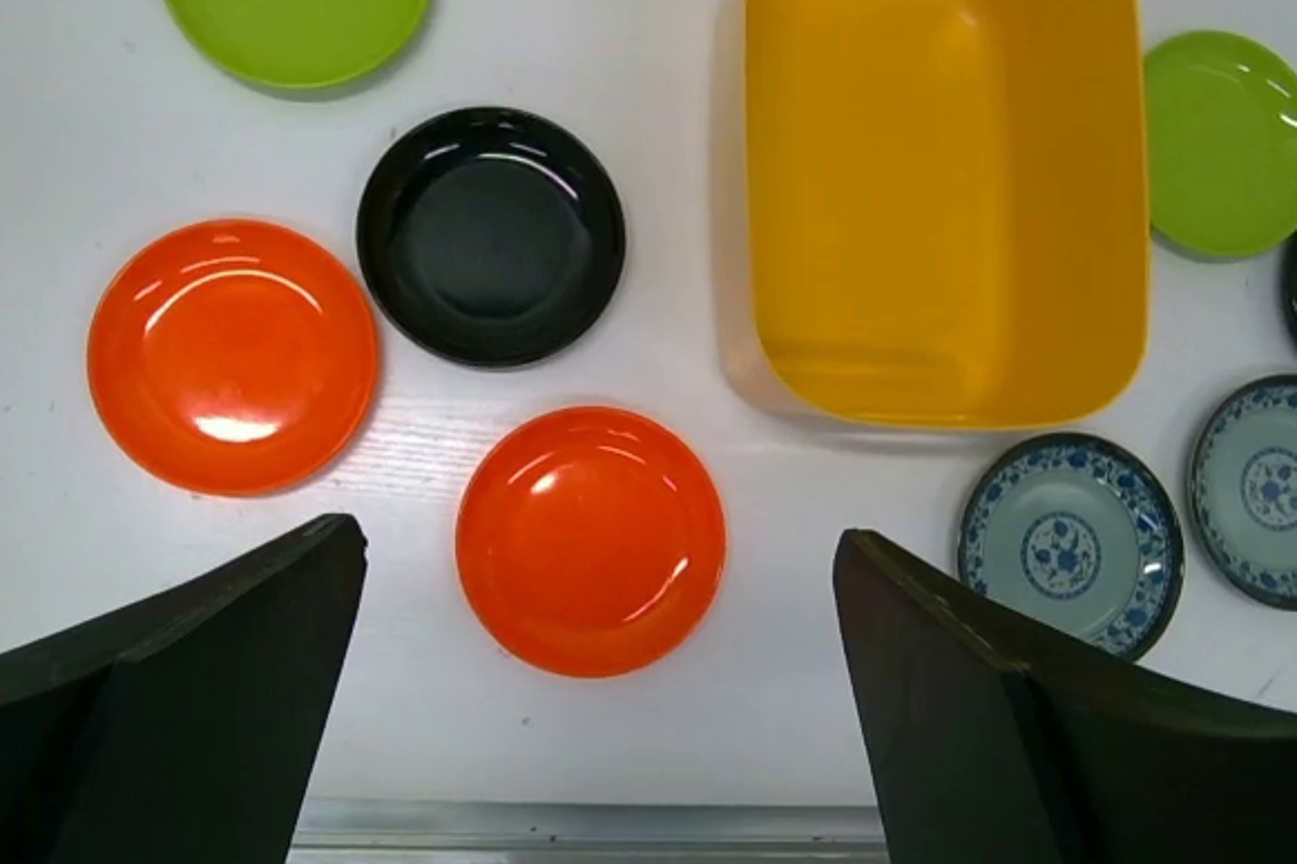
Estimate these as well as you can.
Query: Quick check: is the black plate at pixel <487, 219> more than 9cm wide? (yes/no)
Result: Yes
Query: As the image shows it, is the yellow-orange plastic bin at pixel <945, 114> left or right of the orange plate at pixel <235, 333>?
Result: Right
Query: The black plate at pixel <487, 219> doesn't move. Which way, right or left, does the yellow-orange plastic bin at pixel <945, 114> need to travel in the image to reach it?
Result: Left
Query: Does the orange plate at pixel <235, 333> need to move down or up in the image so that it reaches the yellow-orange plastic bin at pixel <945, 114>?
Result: Up
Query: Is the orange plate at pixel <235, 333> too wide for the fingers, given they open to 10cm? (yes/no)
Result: Yes
